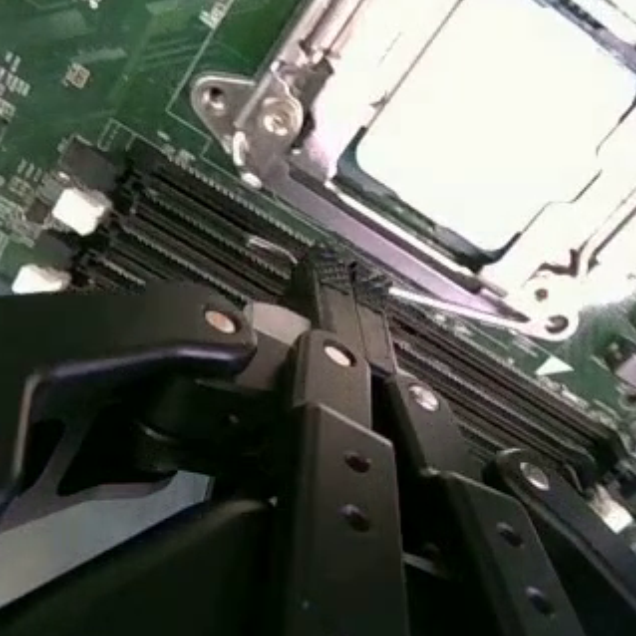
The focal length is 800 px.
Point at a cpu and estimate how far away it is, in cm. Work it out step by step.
Pixel: (503, 108)
Opposite edges: (431, 218), (573, 24)
Size in pixels = sqrt((573 - 431)^2 + (218 - 24)^2) = 240 px
Actual size ≈ 4.4 cm
Distance from the camera = focal length * actual size / size in pixels = 800 * 4.4 / 240 = 14.7 cm
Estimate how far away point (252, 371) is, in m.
0.115
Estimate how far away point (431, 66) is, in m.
0.147
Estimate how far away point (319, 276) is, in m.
0.150
